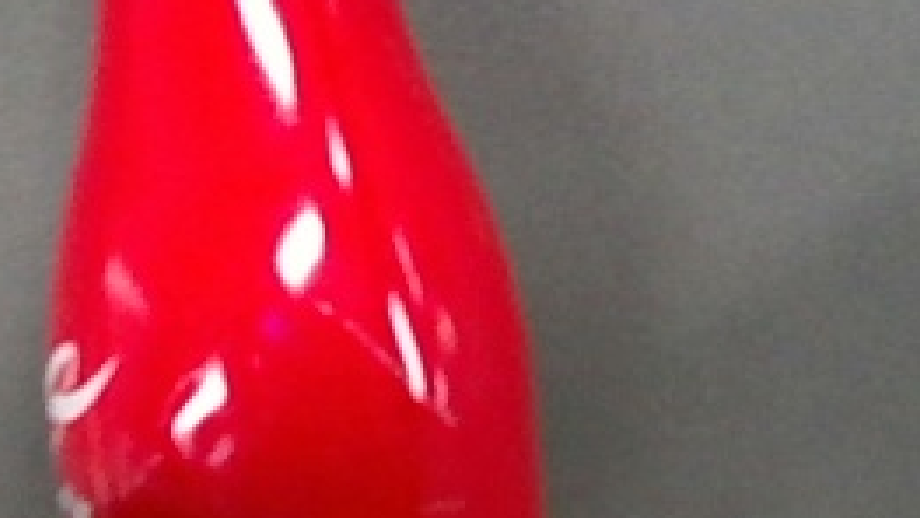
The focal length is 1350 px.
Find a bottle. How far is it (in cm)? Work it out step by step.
Pixel: (292, 407)
Opposite edges: (51, 336), (511, 296)
Span in pixels = √((511 − 51)² + (336 − 296)²) = 462 px
True span ≈ 4.7 cm
Distance from the camera = focal length × true span / span in pixels = 1350 × 4.7 / 462 = 13.7 cm
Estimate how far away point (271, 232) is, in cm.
12.6
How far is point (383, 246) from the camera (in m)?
0.128
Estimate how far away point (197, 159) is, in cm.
12.8
